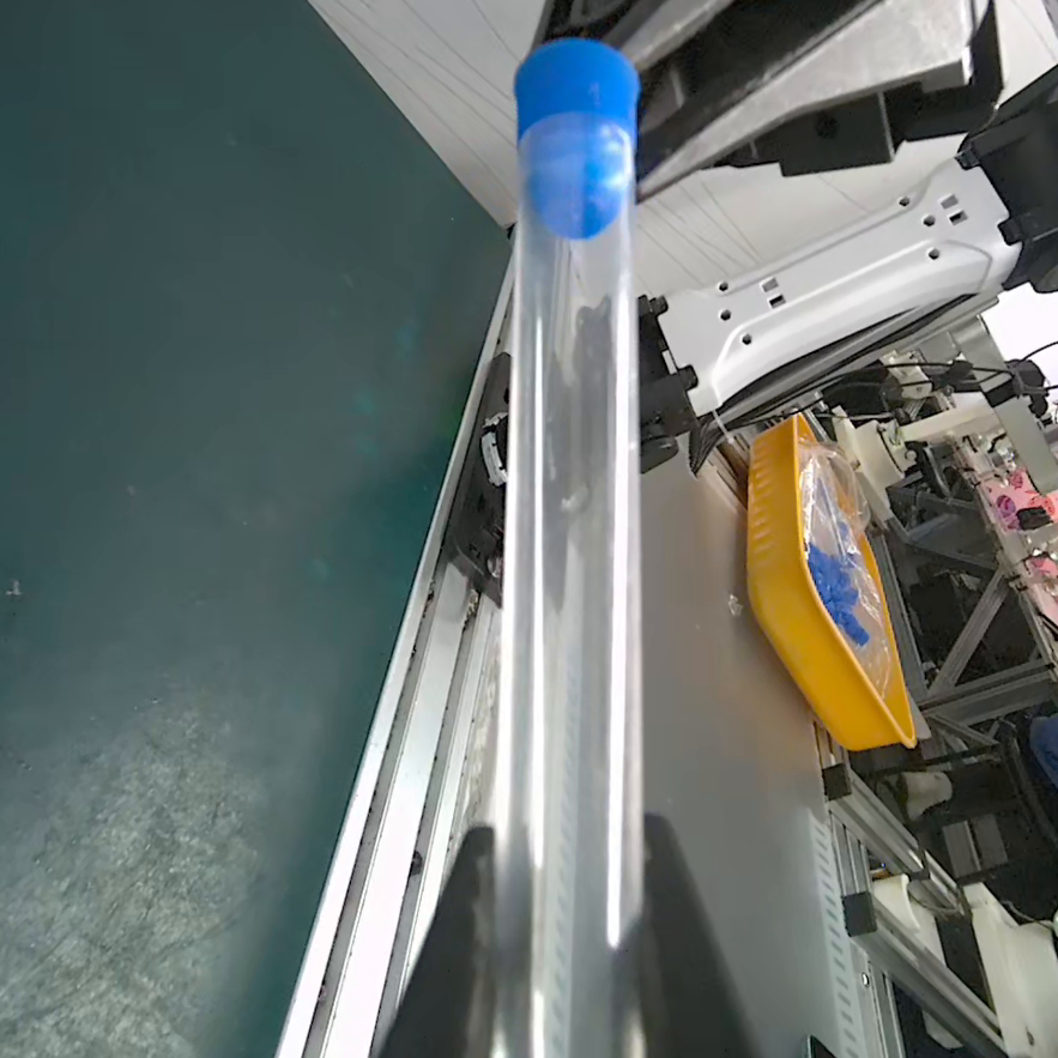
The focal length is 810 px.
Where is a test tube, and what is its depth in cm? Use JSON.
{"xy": [570, 856], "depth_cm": 8.2}
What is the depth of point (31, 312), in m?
0.334
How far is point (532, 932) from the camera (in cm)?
7.9
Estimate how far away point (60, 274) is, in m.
0.352
